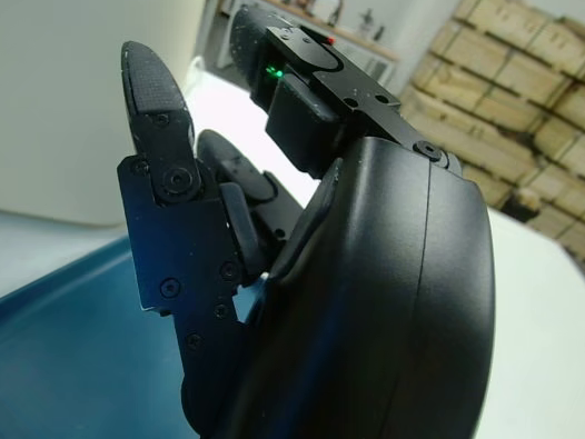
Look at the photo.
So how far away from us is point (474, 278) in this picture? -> 2.6 in
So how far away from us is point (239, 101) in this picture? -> 20.2 in
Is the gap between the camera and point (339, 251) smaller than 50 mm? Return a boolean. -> false
